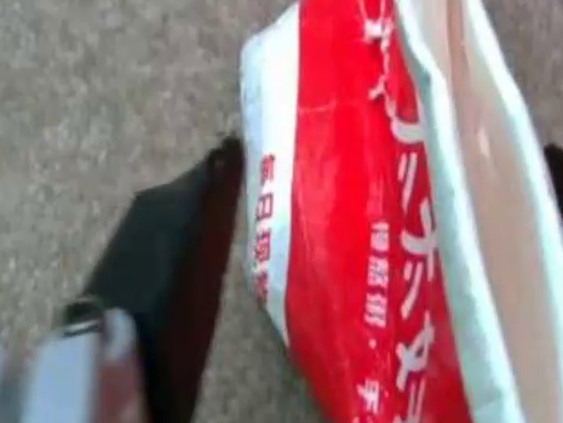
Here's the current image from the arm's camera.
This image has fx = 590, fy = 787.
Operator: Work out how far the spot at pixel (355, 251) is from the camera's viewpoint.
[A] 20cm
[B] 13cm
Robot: [B] 13cm
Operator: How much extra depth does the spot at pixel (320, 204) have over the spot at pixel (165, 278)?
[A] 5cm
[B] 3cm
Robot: [A] 5cm
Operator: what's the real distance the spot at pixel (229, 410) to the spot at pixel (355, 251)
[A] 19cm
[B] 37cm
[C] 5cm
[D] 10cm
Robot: [C] 5cm
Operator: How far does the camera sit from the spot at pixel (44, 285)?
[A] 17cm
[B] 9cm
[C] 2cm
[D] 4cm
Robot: [A] 17cm
